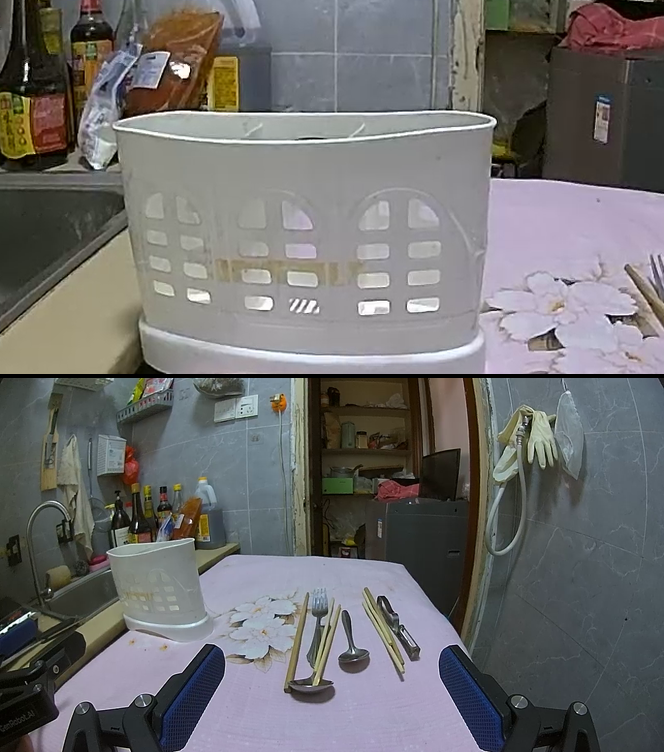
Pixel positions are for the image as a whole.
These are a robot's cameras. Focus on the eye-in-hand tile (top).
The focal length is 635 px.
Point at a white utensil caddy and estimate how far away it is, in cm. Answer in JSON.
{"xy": [307, 245], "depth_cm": 28.1}
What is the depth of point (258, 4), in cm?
85.0
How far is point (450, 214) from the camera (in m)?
0.279
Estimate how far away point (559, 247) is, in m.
0.488
